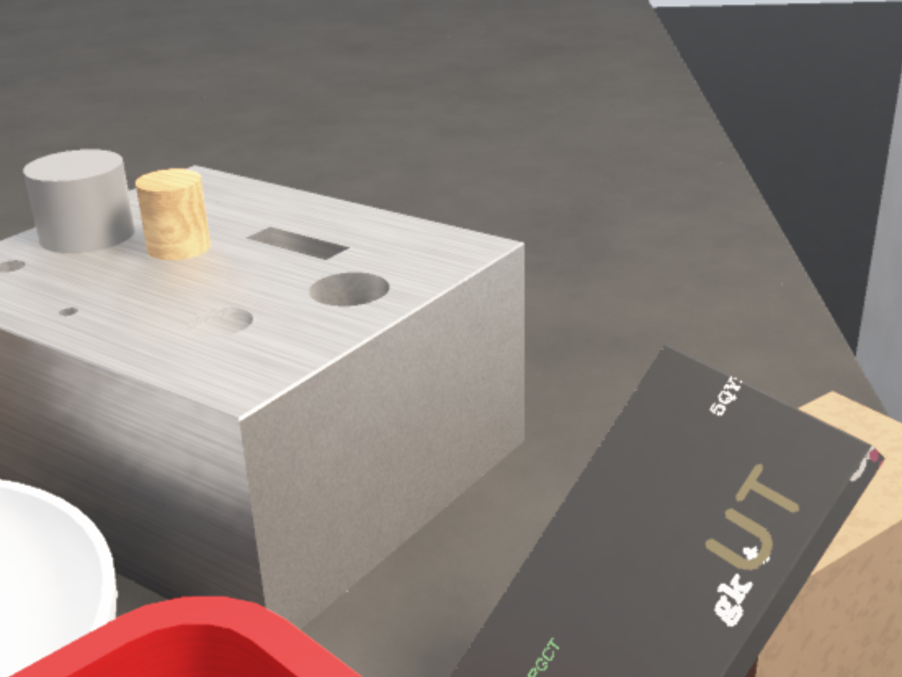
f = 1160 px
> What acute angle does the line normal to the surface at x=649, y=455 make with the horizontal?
45°
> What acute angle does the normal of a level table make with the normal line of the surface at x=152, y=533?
90°
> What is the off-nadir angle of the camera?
63°
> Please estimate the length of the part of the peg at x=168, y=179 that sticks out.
2 cm
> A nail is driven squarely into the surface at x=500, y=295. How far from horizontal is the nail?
0°
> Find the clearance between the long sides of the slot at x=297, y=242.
1 cm
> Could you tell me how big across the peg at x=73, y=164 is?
3 cm
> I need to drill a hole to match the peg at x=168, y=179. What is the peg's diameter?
2 cm
